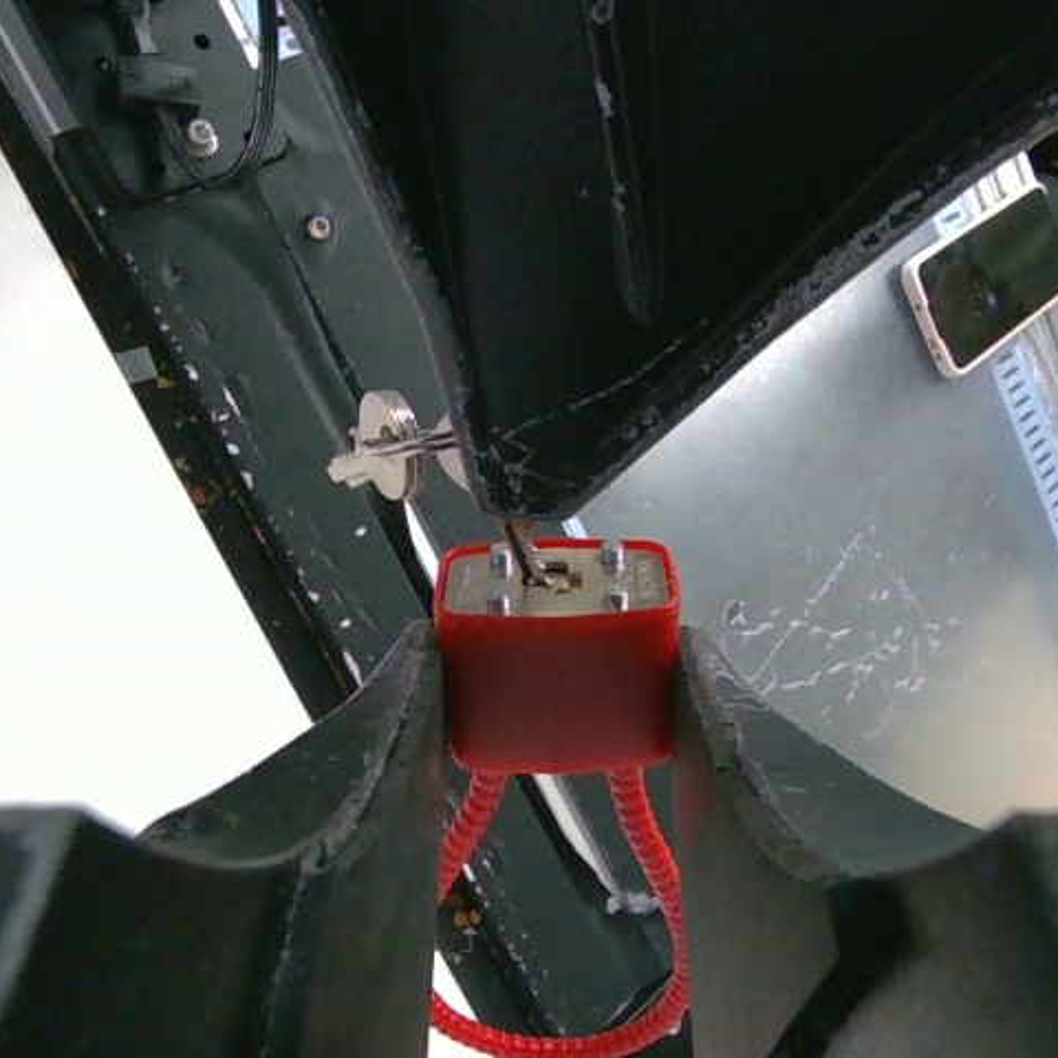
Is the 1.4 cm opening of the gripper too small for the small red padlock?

yes

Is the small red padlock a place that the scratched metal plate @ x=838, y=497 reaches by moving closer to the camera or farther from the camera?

closer

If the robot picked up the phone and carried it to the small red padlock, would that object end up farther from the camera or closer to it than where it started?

closer

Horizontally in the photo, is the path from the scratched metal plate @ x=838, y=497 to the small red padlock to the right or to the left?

left

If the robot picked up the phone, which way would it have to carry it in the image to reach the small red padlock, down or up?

down

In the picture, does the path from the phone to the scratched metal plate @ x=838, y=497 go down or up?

down

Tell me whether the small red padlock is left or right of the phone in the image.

left

